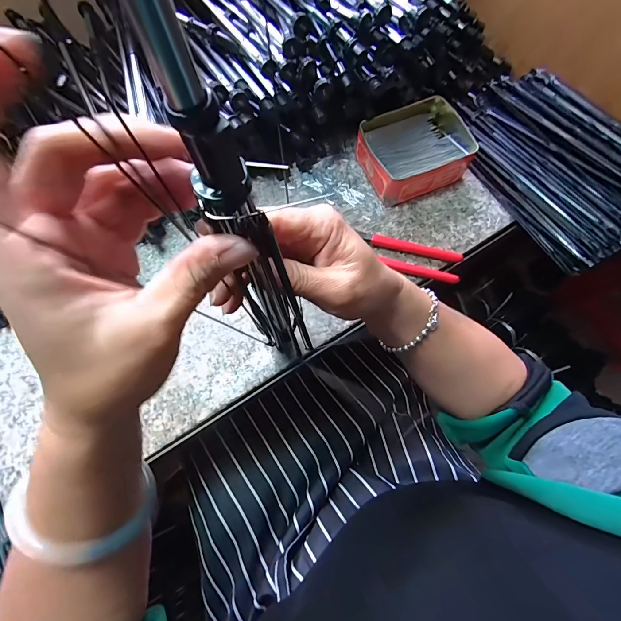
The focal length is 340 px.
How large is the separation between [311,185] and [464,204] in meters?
0.195

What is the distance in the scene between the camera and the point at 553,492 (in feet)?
0.774

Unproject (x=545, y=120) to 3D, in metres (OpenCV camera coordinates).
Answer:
(0.300, -0.243, 0.434)

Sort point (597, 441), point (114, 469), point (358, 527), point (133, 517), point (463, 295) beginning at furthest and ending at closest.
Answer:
1. point (463, 295)
2. point (358, 527)
3. point (597, 441)
4. point (133, 517)
5. point (114, 469)

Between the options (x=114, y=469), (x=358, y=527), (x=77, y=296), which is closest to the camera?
(x=77, y=296)

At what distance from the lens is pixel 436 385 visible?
30.1cm

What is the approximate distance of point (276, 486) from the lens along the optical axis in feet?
1.517

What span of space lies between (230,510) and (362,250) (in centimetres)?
39.6

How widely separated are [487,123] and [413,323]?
1.252ft

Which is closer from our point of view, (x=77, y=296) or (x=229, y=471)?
(x=77, y=296)

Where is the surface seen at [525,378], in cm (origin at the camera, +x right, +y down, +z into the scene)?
(17.9, 5.7, 28.2)

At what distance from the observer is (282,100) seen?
1.185 feet

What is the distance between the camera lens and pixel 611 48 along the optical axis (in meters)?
0.399

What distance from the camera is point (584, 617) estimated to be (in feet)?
0.572

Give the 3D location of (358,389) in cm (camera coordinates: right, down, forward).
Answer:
(7.4, 12.1, 52.2)

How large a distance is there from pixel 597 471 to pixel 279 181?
41.9 centimetres

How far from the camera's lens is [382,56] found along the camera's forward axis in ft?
1.203

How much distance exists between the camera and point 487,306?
98.9 centimetres

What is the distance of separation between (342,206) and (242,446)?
1.167ft

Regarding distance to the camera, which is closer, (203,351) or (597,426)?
(597,426)

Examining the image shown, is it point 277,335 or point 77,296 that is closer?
point 77,296

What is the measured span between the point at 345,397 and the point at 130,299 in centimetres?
43.4

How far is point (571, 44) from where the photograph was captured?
0.431 meters
